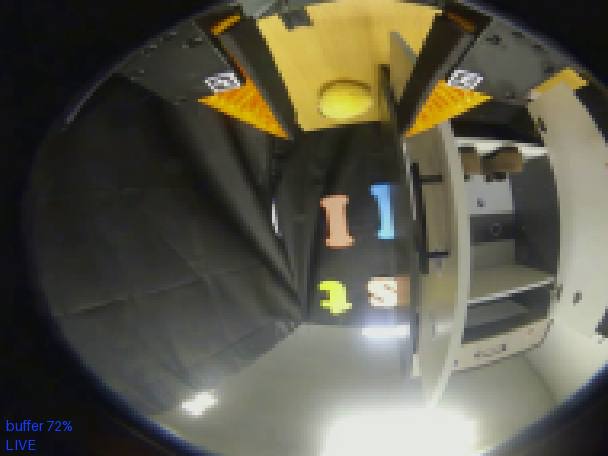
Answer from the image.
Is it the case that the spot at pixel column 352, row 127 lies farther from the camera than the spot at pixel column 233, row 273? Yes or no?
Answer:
yes
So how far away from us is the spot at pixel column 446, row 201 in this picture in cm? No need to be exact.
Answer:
approximately 19 centimetres
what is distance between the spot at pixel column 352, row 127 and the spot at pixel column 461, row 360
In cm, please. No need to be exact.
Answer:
approximately 125 centimetres
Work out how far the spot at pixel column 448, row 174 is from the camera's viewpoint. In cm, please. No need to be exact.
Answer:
approximately 17 centimetres
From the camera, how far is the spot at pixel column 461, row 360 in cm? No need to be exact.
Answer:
approximately 37 centimetres
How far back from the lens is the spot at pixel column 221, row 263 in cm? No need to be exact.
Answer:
approximately 76 centimetres
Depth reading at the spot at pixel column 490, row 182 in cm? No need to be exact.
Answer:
approximately 54 centimetres
